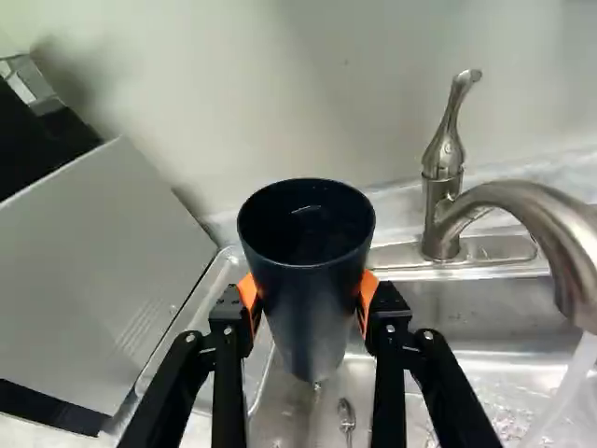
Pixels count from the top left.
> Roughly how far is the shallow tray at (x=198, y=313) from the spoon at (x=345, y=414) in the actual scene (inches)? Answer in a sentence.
The real-world distance between the shallow tray at (x=198, y=313) and the spoon at (x=345, y=414) is approximately 13.9 inches.
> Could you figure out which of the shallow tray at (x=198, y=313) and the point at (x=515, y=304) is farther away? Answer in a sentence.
Of the two, the shallow tray at (x=198, y=313) and the point at (x=515, y=304), the farther is the shallow tray at (x=198, y=313).
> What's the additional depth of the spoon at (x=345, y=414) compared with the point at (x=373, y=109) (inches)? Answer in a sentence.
The offset in depth of the spoon at (x=345, y=414) relative to the point at (x=373, y=109) is 2.6 inches.
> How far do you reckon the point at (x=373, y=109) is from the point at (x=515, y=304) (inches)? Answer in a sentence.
The vector from the point at (x=373, y=109) to the point at (x=515, y=304) has a length of 14.9 inches.
